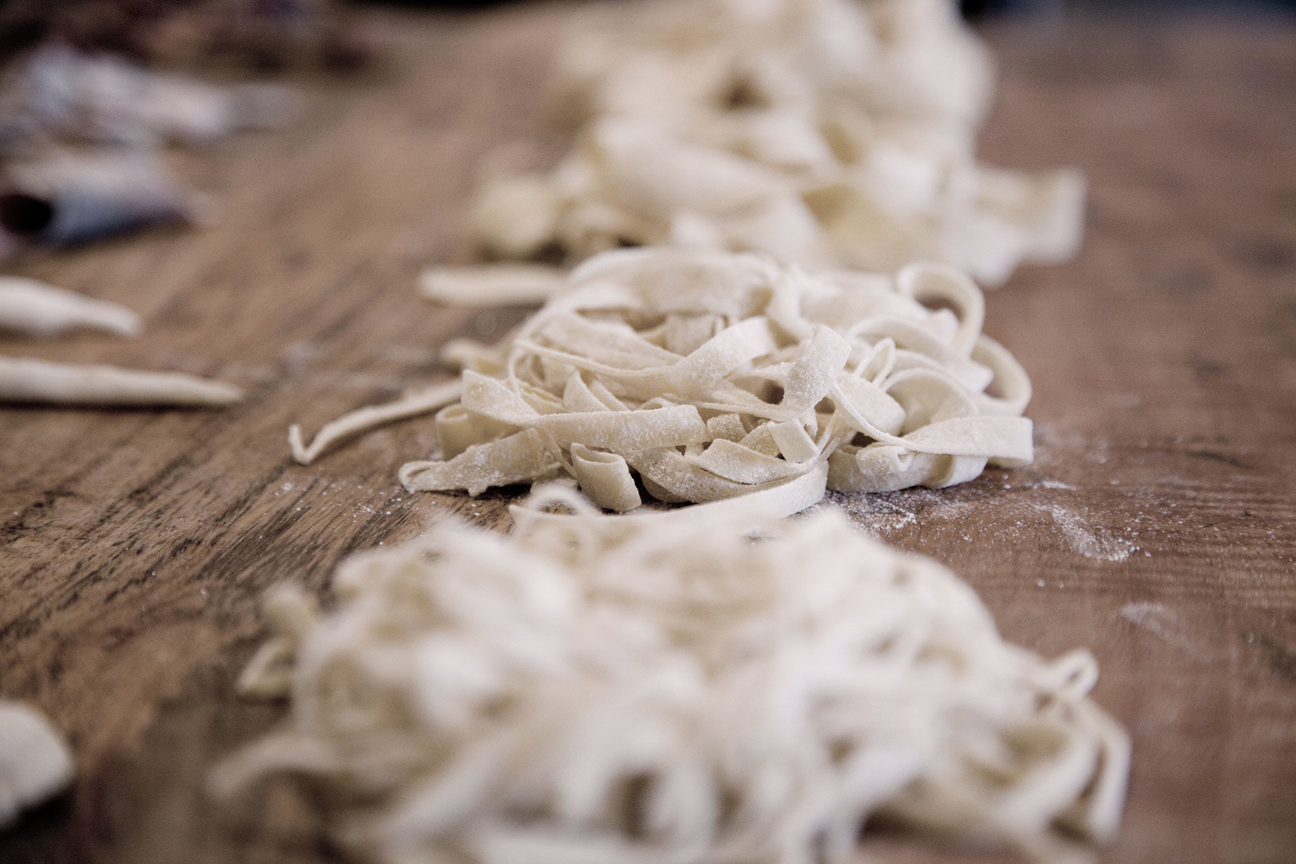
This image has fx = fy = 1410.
<question>How long is the fresh pasta at x=729, y=383 in actual size in centimeters? Don't use digits.</question>
<answer>Eighteen centimetres.</answer>
<question>Range to the fresh pasta at x=729, y=383 in centimeters? Don't use digits.</question>
<answer>Thirty-four centimetres.</answer>
<question>Checking: how far is the loose pasta strip at x=371, y=420 from my camera right now in centimeters? Don't use digits.</question>
<answer>Thirty-eight centimetres.</answer>
